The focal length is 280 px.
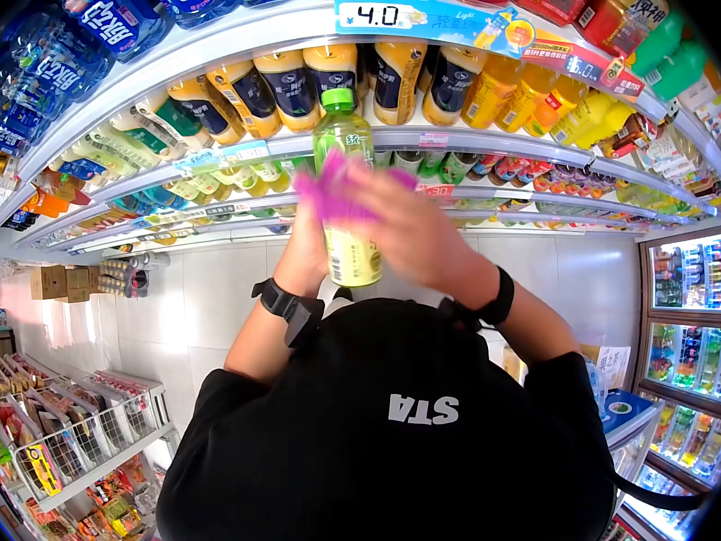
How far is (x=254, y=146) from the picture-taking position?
1.320 ft

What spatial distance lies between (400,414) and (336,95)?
0.291 metres

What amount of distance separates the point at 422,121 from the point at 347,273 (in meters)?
0.294

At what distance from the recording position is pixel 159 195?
593 mm

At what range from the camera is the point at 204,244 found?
1.316 metres

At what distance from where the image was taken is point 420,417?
0.619ft

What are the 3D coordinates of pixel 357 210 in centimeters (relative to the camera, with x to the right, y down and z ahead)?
(-0.2, -5.3, 24.0)

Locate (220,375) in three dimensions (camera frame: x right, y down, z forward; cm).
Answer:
(-18.8, 14.2, 32.1)

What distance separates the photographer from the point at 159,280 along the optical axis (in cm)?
138.1

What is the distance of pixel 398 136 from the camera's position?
41.4 centimetres

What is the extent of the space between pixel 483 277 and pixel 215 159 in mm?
460

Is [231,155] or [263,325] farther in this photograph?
[231,155]

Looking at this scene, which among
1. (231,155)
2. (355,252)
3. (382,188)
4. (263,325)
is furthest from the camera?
(231,155)

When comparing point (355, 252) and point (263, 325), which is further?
point (263, 325)

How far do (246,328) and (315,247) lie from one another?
0.508ft

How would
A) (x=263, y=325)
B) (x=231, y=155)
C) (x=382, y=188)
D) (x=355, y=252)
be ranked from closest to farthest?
(x=382, y=188) < (x=355, y=252) < (x=263, y=325) < (x=231, y=155)

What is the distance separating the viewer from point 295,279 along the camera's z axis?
12.73 inches

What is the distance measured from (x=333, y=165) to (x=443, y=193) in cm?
50.7

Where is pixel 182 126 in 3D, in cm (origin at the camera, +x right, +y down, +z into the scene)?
(-27.5, -22.8, 32.3)

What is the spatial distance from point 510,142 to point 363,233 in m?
0.383

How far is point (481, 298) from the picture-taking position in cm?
28.0

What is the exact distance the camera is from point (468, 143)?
42.5cm
